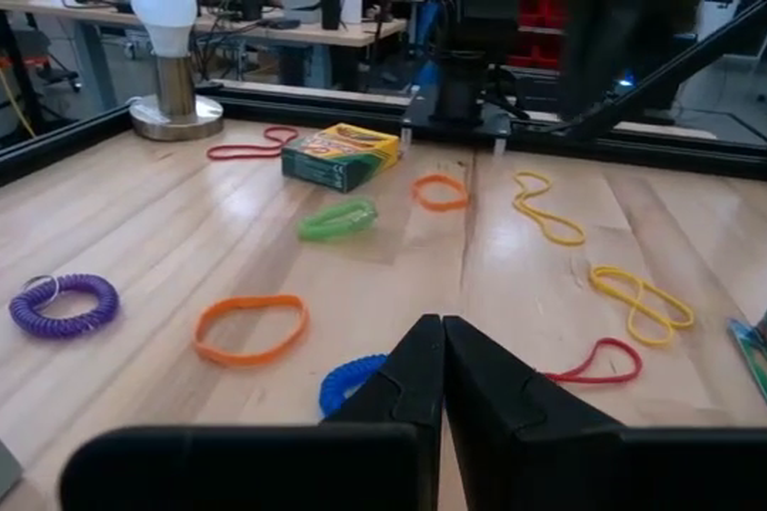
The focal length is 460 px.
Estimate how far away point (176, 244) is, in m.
0.325
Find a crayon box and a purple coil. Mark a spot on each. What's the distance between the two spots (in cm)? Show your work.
Crayon box: at (338, 156), depth ≈ 41.2 cm
Purple coil: at (66, 304), depth ≈ 26.2 cm
Gap in the image plane ≈ 18.1 cm
Depth gap = 41.2 − 26.2 = 15.0 cm
Total distance = √(gap in the image plane² + depth gap²) = √(18.1² + 15.0²) = 23.5 cm
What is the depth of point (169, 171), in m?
0.431
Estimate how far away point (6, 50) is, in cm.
217.6
